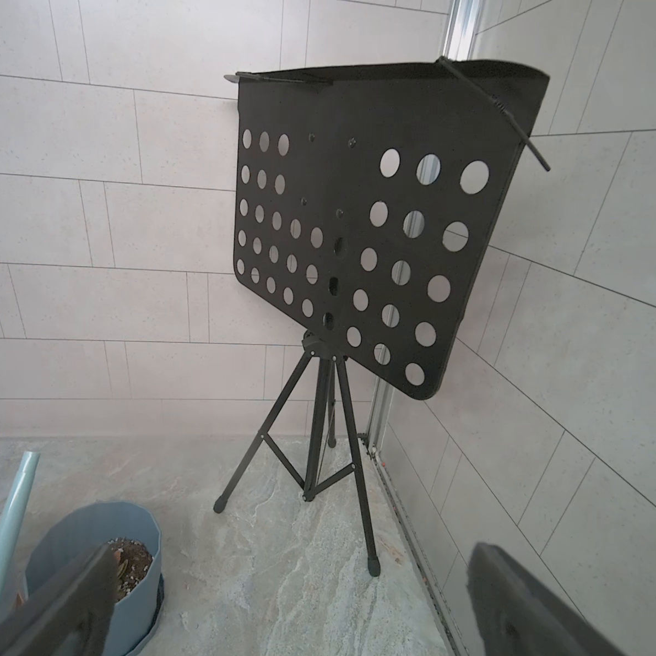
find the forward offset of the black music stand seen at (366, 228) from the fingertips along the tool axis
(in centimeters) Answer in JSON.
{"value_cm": 34.3}
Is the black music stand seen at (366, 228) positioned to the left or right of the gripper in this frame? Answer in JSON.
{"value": "right"}
